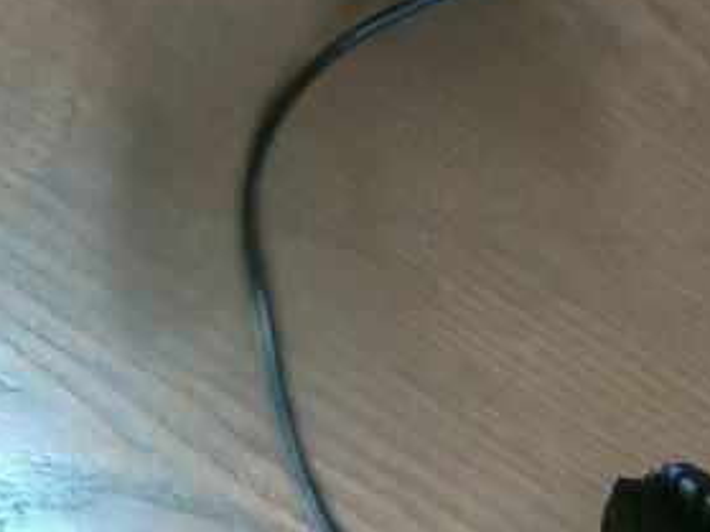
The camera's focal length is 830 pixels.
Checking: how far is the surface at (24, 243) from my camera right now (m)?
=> 0.226 metres
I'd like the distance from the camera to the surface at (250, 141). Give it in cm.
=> 24.4 centimetres
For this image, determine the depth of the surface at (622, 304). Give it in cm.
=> 28.4 centimetres
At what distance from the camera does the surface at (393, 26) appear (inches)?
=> 10.1 inches
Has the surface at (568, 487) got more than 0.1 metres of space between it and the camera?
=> yes
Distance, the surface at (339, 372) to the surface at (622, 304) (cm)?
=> 9.7 centimetres
